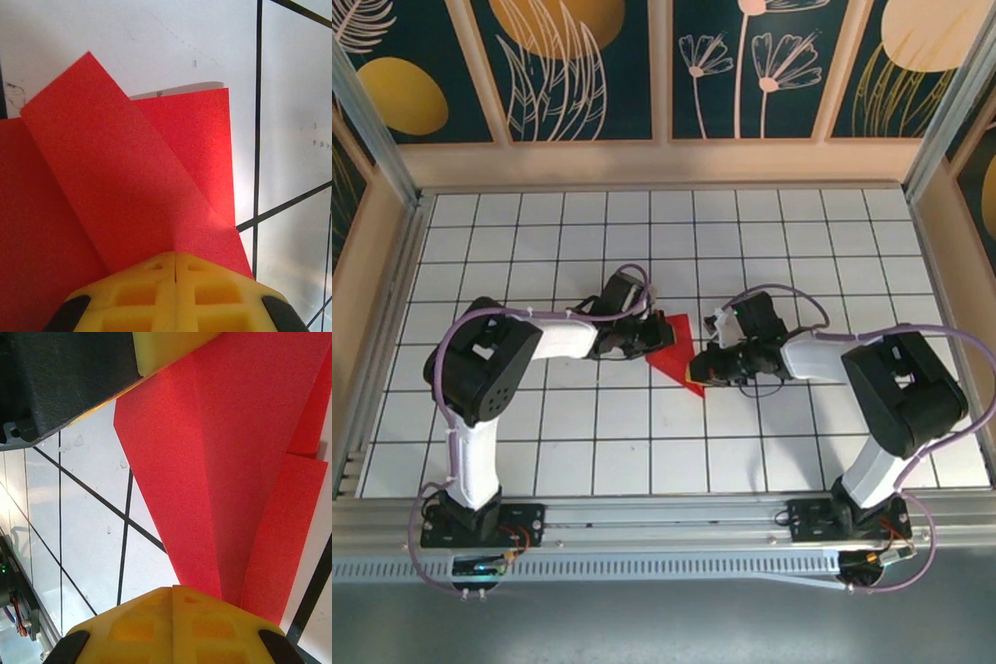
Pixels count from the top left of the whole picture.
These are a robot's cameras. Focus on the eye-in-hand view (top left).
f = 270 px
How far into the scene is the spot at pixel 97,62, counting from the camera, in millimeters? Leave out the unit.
67
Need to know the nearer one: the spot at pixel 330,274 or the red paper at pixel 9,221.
red paper at pixel 9,221
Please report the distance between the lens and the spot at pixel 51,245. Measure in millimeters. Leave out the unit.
65
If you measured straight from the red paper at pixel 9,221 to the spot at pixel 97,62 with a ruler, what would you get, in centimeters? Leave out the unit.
4.2
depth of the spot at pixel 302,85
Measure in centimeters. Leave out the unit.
14.5
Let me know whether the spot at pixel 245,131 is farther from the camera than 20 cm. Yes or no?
No
